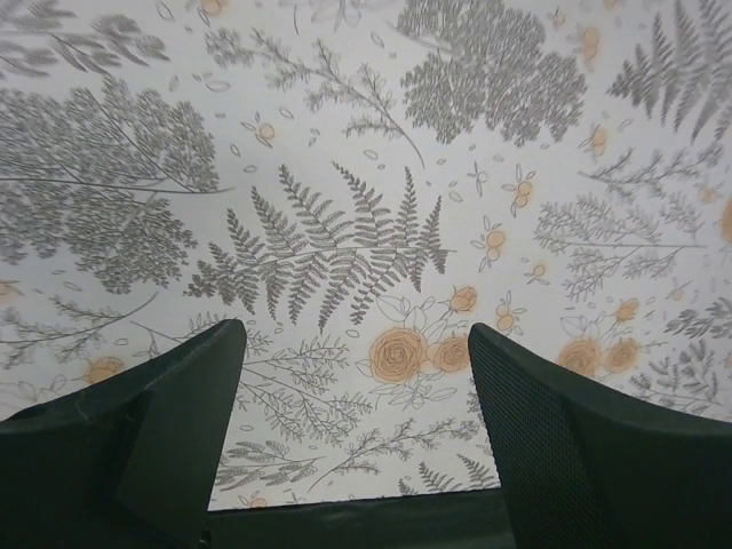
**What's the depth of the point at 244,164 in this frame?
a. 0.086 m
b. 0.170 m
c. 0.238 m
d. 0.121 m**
c

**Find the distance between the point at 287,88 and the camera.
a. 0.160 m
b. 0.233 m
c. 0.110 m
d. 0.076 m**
b

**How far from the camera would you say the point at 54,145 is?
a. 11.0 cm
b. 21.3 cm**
b

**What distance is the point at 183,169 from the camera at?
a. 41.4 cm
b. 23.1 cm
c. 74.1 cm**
b

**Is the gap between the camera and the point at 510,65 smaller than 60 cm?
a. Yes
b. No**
a

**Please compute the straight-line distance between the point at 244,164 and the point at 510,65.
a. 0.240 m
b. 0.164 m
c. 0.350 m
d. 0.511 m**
b

